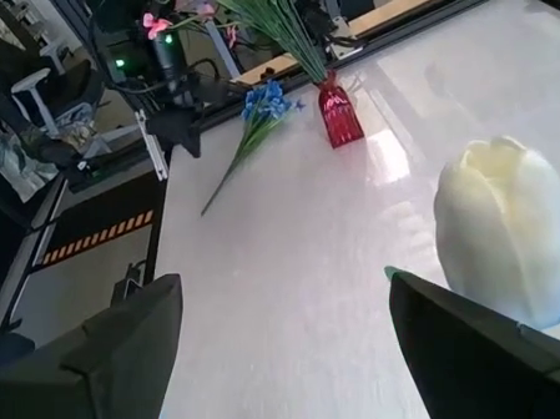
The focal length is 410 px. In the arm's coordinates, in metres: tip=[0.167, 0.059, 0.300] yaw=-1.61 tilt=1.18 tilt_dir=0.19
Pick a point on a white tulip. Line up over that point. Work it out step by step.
White tulip: pixel (516, 256)
Spot straight below the gripper: below the image
Offset right in the image ≈ 0.051 m
Offset up in the image ≈ -0.007 m (as if seen from straight overhead; perspective puts the point's pixel above the landing spot)
Image right, in the arm's axes = (cos(yaw), sin(yaw)) = (cos(-1.61), sin(-1.61)) = (-0.039, -0.999)
Image up, in the arm's axes = (-sin(yaw), cos(yaw)) = (0.999, -0.039)
Move = offset right × image right + offset up × image up = 0.051 × (-0.039, -0.999) + (-0.007) × (0.999, -0.039) = (-0.009, -0.051) m
Target = tip + move = (0.167, 0.059) + (-0.009, -0.051) = (0.158, 0.008) m
Distance to move = √((-0.009)² + (-0.051)²) = 0.052 m
Lined up before the move (within 0.02 m)? 0.052 ≥ 0.02, so no
